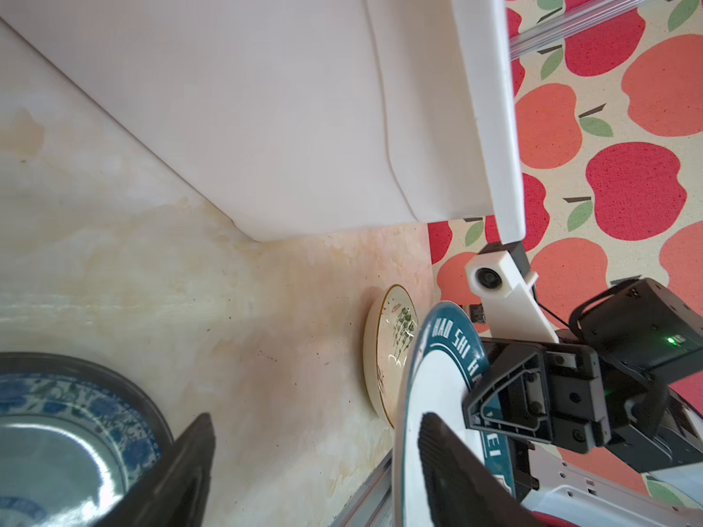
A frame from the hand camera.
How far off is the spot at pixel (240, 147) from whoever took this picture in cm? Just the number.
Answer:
14.2
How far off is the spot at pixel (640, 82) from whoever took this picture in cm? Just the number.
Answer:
65.4
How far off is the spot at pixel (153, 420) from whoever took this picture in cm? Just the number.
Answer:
13.7
